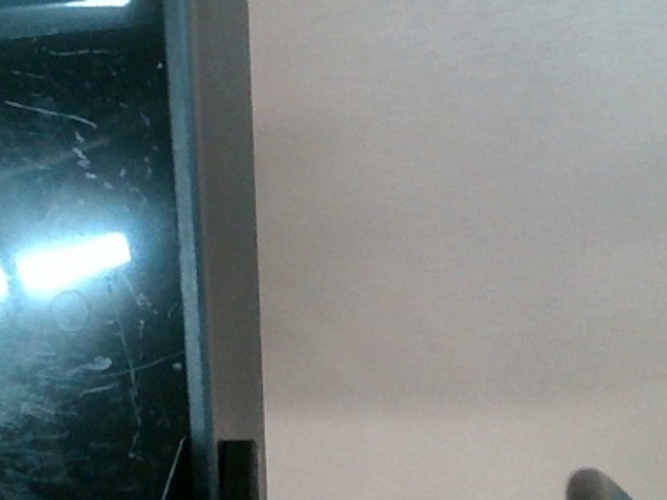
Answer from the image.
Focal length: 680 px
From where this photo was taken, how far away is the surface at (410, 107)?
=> Roughly 13.2 inches from the viewpoint.
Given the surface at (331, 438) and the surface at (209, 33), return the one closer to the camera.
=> The surface at (209, 33) sits closer.
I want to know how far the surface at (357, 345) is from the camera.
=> The depth is 14.6 inches.
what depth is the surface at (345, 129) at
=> The surface at (345, 129) sits about 13.3 inches away.
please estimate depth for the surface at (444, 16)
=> Close to 12.7 inches.
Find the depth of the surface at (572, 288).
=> 14.2 inches or so.
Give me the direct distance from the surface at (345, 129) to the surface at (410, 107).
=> roughly 1.3 inches
